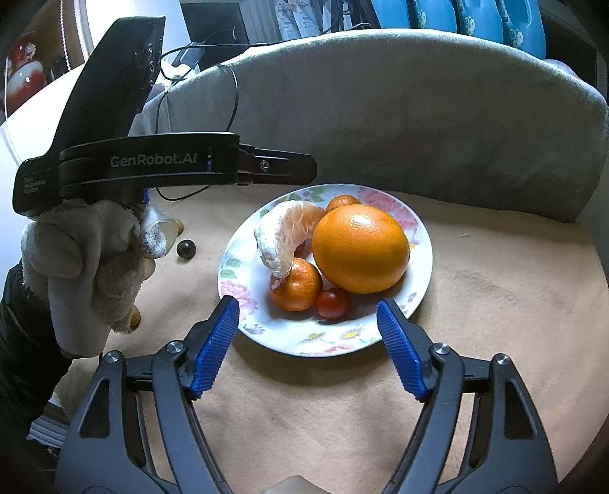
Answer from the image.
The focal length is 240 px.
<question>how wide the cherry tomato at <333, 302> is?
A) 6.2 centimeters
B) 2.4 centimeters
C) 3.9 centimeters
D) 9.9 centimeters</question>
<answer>B</answer>
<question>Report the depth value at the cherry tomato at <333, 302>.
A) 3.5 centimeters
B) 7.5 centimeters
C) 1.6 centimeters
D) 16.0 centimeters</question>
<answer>D</answer>
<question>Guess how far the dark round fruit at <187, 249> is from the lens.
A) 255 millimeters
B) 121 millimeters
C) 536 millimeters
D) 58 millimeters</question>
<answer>A</answer>
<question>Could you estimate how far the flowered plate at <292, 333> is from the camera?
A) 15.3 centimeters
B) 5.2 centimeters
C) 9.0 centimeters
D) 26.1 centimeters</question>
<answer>A</answer>
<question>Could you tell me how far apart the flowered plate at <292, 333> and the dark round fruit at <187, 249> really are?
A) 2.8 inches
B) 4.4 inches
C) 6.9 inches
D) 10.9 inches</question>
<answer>C</answer>
